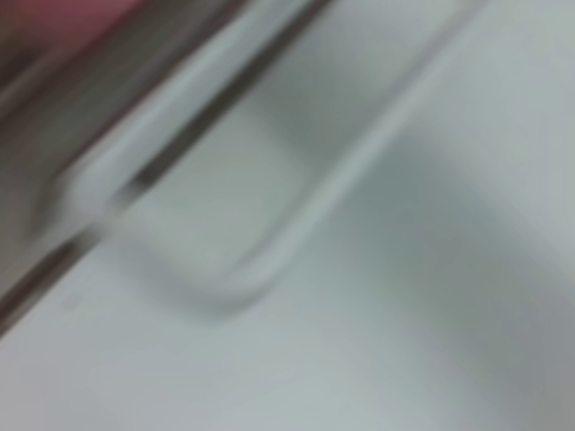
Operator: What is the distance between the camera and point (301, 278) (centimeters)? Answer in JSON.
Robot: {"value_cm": 43.0}
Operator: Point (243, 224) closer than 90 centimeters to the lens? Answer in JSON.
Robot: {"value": true}
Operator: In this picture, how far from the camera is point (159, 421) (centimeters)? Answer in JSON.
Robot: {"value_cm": 38.7}
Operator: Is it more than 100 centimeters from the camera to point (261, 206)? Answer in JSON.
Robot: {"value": false}
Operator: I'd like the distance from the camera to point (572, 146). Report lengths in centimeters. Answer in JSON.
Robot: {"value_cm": 49.4}
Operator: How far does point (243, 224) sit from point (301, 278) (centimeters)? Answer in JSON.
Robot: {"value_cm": 3.4}
